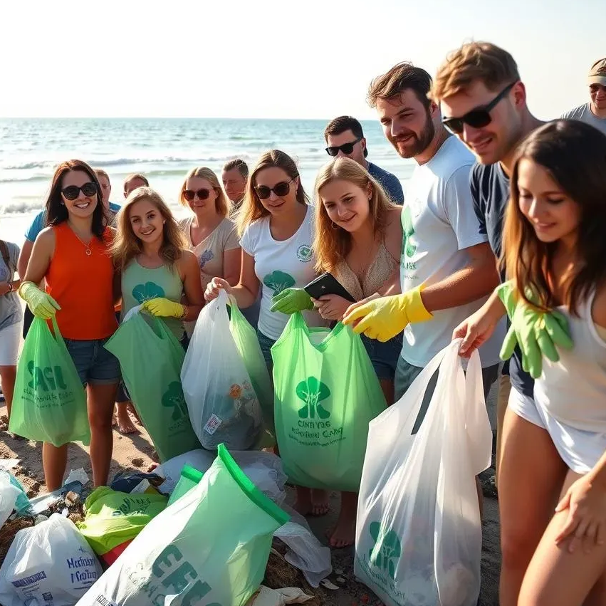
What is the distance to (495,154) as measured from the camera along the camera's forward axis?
176cm

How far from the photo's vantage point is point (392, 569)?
217cm

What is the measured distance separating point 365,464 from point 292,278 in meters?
0.96

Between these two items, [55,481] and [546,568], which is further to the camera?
[55,481]

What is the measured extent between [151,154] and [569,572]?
2644cm

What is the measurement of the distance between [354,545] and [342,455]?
0.48 meters

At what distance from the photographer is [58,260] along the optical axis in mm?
3022

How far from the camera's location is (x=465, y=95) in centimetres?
174

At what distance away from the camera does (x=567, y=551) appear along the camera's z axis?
1.50m

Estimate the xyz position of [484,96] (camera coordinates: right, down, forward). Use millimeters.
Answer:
(477, -544, 1725)

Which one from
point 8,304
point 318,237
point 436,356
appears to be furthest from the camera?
point 8,304

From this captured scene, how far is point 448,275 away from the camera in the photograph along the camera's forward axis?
224cm

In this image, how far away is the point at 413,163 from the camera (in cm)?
2255

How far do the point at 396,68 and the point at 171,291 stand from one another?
4.81 feet

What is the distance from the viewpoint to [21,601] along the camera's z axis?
2335 millimetres

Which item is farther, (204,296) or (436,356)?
(204,296)

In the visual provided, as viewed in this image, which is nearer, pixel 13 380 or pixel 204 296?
pixel 204 296

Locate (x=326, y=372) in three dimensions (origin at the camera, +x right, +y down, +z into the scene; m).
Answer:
(0.09, 0.27, 2.52)

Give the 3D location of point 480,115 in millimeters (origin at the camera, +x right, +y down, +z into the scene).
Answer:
(466, -495, 1727)

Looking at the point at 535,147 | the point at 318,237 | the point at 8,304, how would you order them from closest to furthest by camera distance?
1. the point at 535,147
2. the point at 318,237
3. the point at 8,304

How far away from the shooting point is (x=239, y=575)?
207 centimetres

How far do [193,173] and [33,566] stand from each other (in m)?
2.08

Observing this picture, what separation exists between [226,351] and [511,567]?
1.51m
